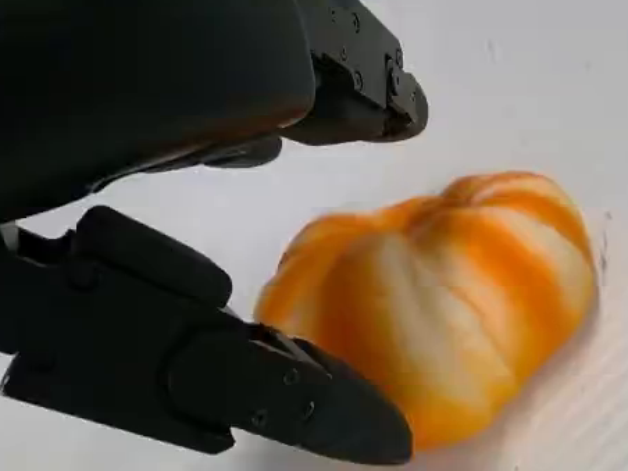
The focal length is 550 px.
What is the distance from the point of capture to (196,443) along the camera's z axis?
90mm

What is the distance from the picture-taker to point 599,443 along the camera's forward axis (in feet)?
0.457

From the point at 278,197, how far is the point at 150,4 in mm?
238

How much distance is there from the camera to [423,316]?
0.456ft

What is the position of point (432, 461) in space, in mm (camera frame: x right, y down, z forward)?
(35, 67, 158)

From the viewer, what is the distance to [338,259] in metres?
0.156

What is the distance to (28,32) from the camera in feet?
0.188

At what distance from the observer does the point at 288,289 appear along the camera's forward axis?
0.535ft

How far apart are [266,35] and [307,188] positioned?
0.718 ft

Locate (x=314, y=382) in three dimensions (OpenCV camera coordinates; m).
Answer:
(0.000, 0.027, 0.100)

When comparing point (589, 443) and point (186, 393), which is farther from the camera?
point (589, 443)

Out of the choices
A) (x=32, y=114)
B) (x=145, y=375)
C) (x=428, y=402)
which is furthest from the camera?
(x=428, y=402)

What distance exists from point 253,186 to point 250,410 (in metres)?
0.240

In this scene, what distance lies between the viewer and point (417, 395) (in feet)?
0.441

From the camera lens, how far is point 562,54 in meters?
0.267

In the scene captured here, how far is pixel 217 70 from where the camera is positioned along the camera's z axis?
0.071 metres

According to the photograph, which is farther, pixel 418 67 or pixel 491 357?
pixel 418 67

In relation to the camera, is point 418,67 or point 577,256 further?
point 418,67

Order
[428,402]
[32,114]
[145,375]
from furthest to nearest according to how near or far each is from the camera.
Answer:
[428,402], [145,375], [32,114]

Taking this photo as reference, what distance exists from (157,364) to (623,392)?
0.126 m

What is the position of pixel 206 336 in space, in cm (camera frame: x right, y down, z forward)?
(-1.7, 1.7, 8.9)

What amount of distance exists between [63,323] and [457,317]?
0.095 m

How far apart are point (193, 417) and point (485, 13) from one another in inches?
12.47
